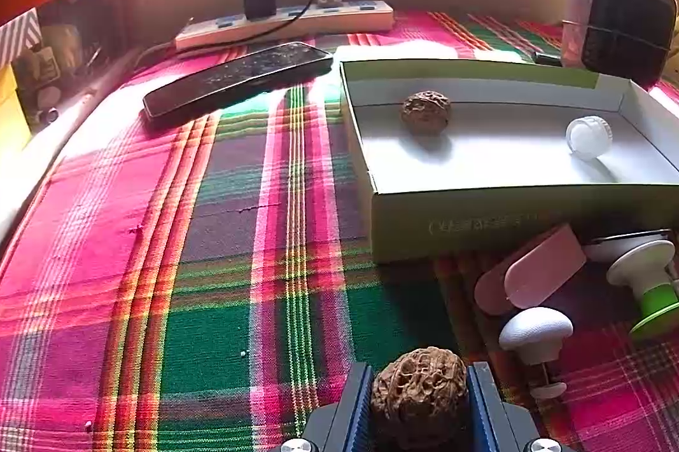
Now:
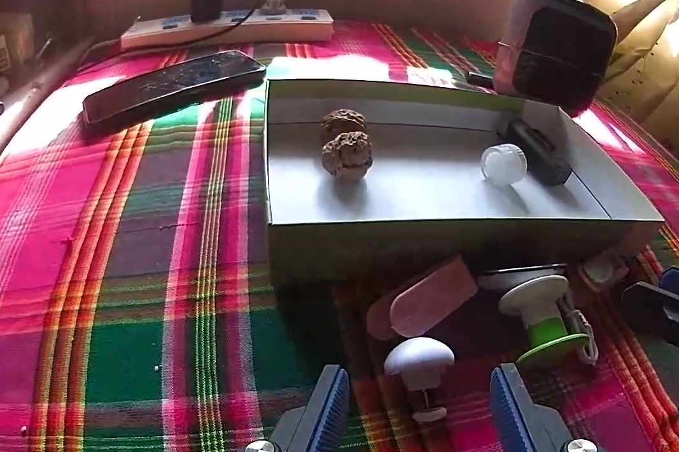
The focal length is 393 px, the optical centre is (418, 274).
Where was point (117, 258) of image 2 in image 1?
[193, 243]
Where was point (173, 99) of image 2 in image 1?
[240, 89]
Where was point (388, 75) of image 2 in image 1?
[459, 57]
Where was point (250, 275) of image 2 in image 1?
[344, 253]
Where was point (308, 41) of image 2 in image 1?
[369, 30]
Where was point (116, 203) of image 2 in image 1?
[189, 190]
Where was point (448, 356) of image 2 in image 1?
[566, 327]
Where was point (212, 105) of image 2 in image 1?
[282, 93]
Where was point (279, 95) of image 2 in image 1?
[355, 76]
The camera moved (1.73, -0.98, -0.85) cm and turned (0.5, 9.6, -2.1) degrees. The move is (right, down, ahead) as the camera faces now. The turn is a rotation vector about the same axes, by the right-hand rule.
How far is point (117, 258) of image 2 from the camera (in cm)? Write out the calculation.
Same point in image 1: (193, 243)
Lens distortion: too large to triangulate
Estimated depth ≈ 15.1 cm
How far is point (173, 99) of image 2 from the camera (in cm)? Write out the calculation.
Same point in image 1: (240, 89)
Lens distortion: too large to triangulate
Estimated depth ≈ 23.7 cm
